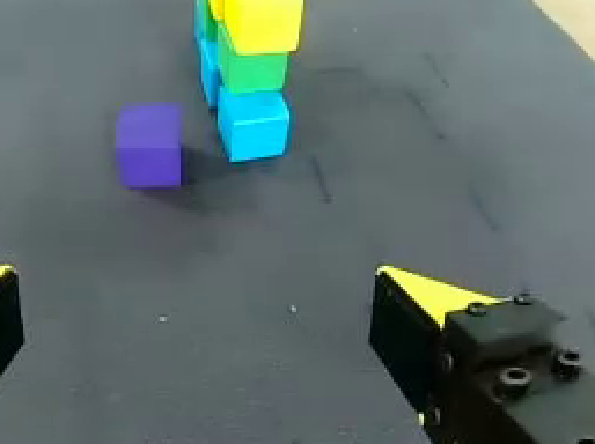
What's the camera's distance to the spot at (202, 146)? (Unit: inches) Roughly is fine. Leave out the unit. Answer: 10
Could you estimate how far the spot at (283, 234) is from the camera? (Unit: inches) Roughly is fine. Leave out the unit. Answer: 9
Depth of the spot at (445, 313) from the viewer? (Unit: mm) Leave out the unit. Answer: 84
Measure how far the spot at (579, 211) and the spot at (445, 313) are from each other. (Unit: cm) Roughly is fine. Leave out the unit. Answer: 23
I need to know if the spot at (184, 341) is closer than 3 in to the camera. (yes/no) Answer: no
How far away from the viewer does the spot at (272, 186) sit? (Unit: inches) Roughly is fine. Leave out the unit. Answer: 10
